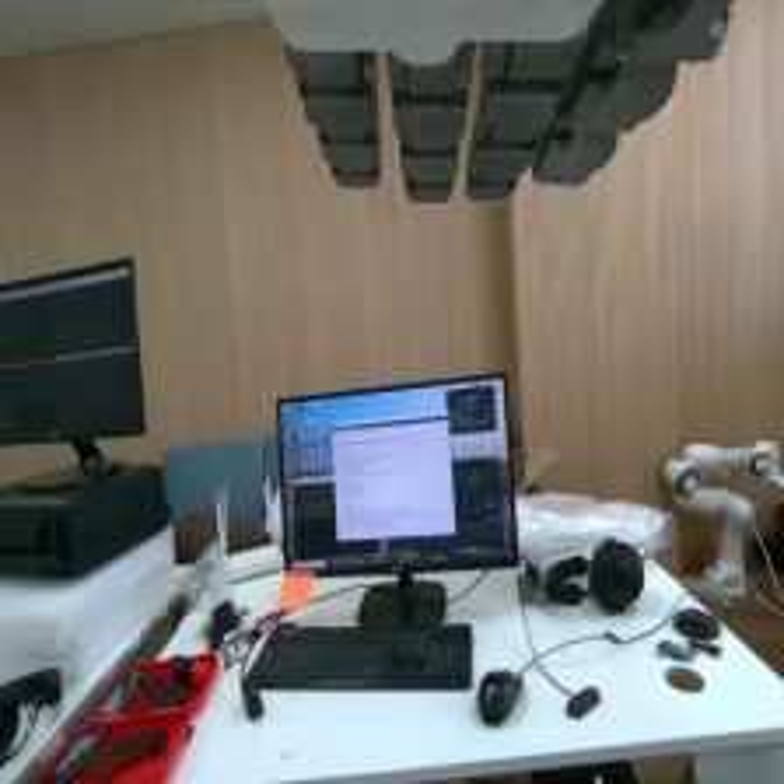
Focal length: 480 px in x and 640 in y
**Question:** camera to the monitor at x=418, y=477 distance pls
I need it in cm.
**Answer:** Approximately 109.4cm.

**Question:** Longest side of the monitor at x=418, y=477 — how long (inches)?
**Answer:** I make the monitor at x=418, y=477 about 20.8in.

